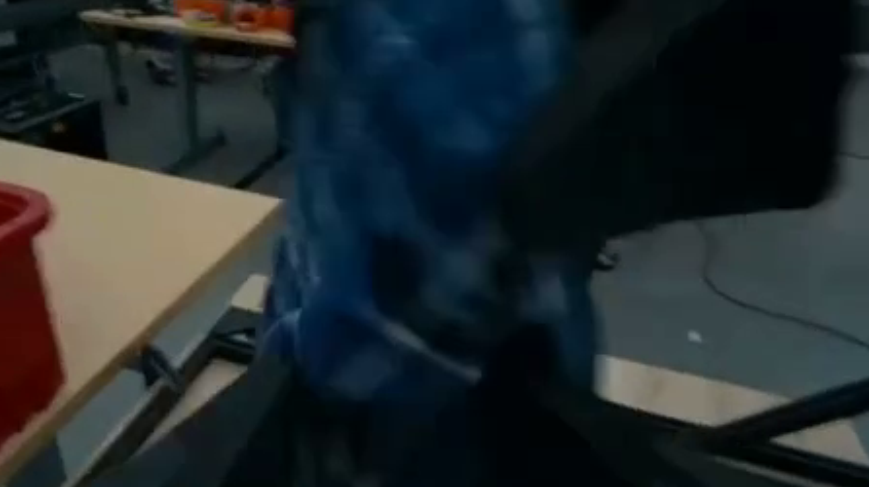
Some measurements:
(1) In the gripper frame, how far must I translate up or down so I'm aligned with the plaid cloth at (419, 250)?
A) down: 2.7 cm
B) up: 2.7 cm
Solution: B
